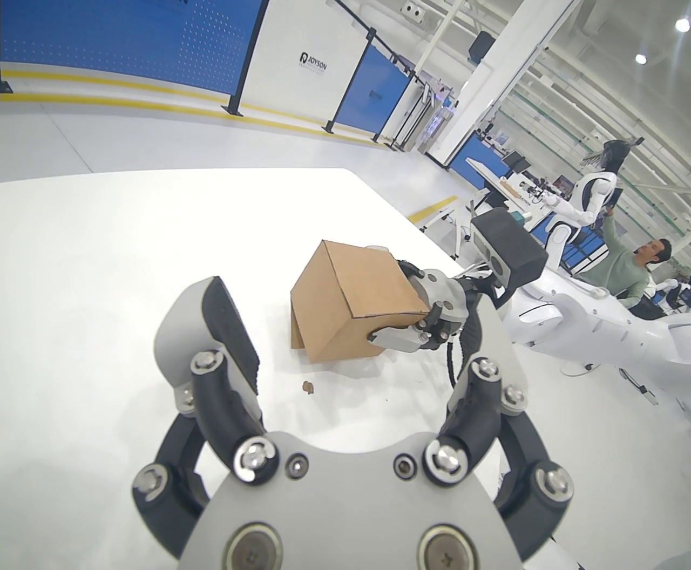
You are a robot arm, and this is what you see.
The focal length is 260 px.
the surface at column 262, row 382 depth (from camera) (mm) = 233
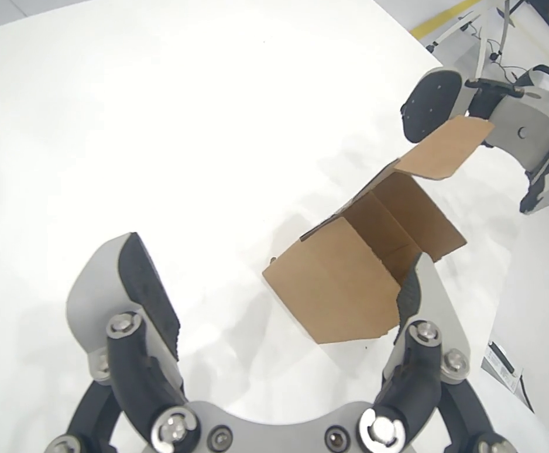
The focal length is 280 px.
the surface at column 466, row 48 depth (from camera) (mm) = 2259
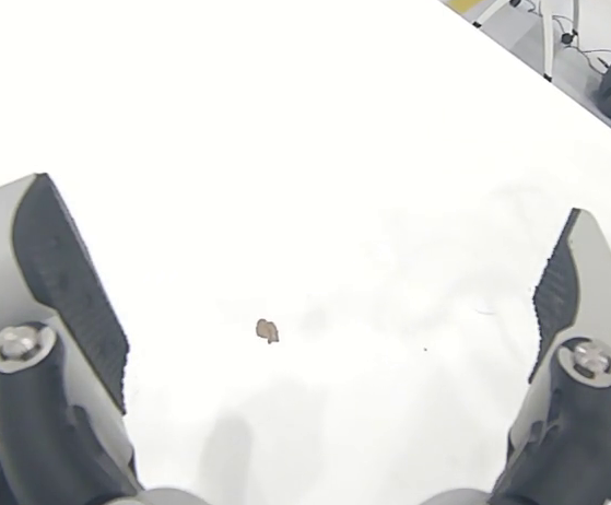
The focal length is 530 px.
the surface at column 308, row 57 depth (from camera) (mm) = 441
